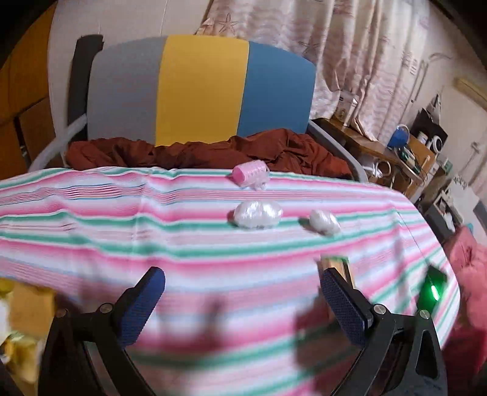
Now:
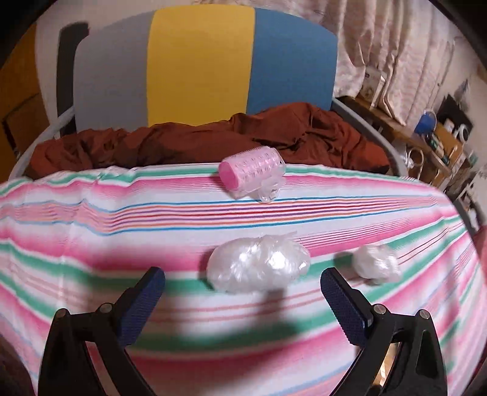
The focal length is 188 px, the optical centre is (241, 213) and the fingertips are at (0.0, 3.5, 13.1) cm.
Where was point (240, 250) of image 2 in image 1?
[251, 204]
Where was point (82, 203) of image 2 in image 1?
[143, 185]
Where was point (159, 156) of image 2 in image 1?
[190, 163]
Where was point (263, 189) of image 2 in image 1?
[257, 183]
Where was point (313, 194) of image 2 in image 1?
[286, 188]
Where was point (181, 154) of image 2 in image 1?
[207, 163]
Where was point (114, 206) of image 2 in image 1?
[166, 189]
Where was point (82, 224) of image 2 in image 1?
[149, 197]
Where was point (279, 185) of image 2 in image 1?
[266, 182]
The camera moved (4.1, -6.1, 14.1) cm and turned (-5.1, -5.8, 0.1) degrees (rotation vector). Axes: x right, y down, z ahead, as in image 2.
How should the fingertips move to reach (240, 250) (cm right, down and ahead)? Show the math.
In image 1: (251, 204)
Lens distortion: small
Without the rotation = (251, 204) rotated by (5.1, 5.8, -0.1) degrees = (270, 187)
Parallax in y = 187 − 250 = -63 px
Pixels from centre = 187 − 213 = -26 px
Depth = (focal length × move down − pixels from centre × move ahead) / parallax = (188 × (-6.1) − (-26) × 14.1) / (-63) = (-1146.8 − (-366.6)) / (-63) = -780.2 / (-63) = 12.4 cm
Right of the camera = (x − centre x) × depth / focal length = (240 − 241) × 12.4 / 188 = -0.1 cm
Down from the camera = (y − centre y) × depth / focal length = (250 − 213) × 12.4 / 188 = 2.4 cm
From the fingertips = (right, down, depth) − fingertips = (-0.1, 2.4, 12.4) − (0.0, 3.5, 13.1) = (-0.1, -1.1, -0.7) cm
If I closed now, would that point be between the fingertips? maybe
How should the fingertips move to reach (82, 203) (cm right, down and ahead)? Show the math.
In image 1: (143, 185)
Lens distortion: too large to triangulate
Depth by eye ≈ 15.4 cm
Right of the camera ≈ -18.1 cm
Down from the camera ≈ -1.1 cm
From the fingertips = (right, down, depth) − fingertips = (-18.1, -1.1, 15.4) − (0.0, 3.5, 13.1) = (-18.1, -4.6, 2.3) cm
If I closed now, would that point be between the fingertips? no
